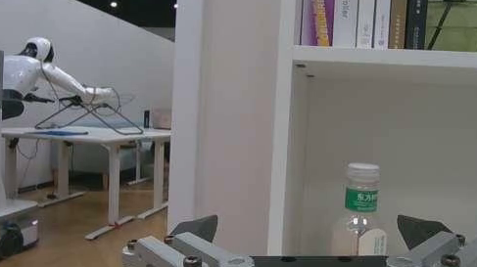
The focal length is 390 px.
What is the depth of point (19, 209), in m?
2.422
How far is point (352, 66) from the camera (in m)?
0.494
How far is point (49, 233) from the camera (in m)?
2.869
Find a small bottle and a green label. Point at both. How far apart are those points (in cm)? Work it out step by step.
Small bottle: at (357, 234), depth ~ 46.7 cm
Green label: at (359, 201), depth ~ 47.5 cm
Offset across the image ~ 3.8 cm
Depth offset = 47.5 - 46.7 = 0.8 cm
Distance = sqrt(offset across the image**2 + depth offset**2) = sqrt(3.8**2 + 0.8**2) = 3.9 cm
